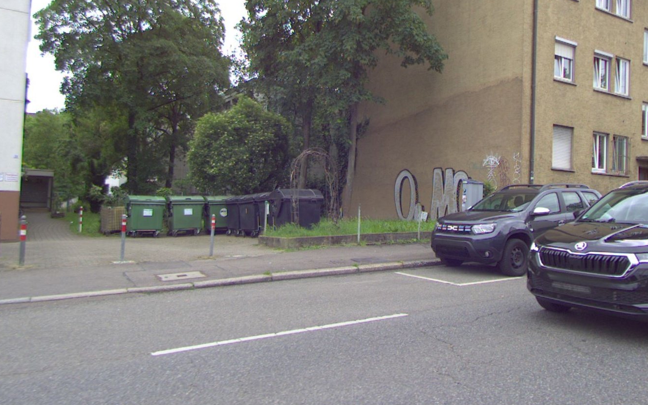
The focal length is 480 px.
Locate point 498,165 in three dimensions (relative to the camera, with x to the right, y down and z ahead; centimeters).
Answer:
(572, -117, 1581)

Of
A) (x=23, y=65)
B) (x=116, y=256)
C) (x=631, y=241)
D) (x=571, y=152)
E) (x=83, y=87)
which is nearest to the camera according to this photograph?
(x=631, y=241)

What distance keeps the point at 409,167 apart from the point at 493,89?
4.73 meters

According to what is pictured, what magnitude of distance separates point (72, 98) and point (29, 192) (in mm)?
15533

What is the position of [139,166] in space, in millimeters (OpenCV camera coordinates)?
(-12031, -2256, 31086)

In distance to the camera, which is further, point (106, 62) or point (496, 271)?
point (106, 62)

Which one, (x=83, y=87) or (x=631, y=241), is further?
(x=83, y=87)

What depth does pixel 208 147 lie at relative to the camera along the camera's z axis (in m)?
22.7

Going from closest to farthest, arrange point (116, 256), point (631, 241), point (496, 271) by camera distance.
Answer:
point (631, 241) → point (496, 271) → point (116, 256)

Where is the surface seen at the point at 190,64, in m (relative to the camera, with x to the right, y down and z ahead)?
(-7.73, -7.69, 27.35)

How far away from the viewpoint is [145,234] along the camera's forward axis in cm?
1705

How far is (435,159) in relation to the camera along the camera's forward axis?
18273 millimetres

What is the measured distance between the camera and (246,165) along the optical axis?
22688 millimetres

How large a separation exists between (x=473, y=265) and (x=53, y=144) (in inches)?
2648

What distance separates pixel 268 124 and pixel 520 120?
11.9m

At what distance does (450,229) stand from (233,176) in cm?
1511

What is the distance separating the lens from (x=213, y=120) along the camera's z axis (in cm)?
2229

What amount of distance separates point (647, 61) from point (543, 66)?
699 centimetres

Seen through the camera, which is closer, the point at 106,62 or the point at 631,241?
the point at 631,241

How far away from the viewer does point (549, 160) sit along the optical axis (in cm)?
1622

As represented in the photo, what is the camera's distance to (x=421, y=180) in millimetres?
18862

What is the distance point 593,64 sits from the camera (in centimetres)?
1761

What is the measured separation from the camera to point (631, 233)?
204 inches
